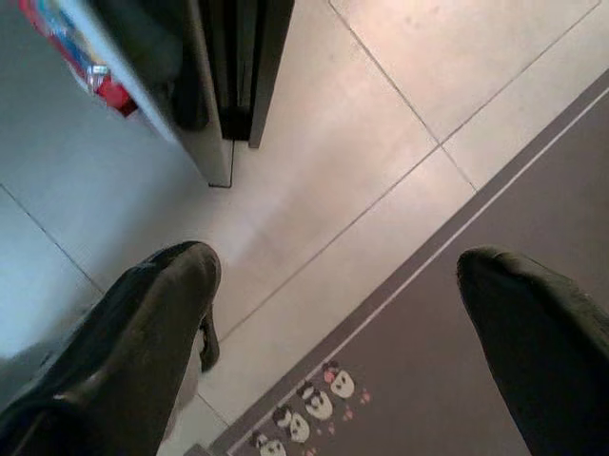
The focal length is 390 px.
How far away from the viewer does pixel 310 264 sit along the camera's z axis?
0.637 meters

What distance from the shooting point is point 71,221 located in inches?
22.72

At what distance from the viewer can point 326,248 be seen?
25.25 inches

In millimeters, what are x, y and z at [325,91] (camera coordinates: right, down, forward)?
(34, -219, 636)

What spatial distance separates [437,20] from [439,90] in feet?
0.397

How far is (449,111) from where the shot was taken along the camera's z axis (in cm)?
67.3

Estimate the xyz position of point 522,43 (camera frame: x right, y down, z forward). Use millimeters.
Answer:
(391, -325, 689)

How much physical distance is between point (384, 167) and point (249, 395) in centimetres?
44.1

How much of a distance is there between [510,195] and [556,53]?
28.0 cm

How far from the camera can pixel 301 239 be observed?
2.085 feet

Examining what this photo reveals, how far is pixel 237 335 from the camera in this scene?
624 millimetres

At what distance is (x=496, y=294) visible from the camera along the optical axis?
8.4cm

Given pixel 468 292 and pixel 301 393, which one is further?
pixel 301 393

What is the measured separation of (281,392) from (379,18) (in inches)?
25.46

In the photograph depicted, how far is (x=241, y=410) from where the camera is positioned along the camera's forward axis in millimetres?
625

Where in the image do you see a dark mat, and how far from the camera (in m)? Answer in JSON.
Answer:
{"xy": [495, 189], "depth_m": 0.659}

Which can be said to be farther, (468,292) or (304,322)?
(304,322)
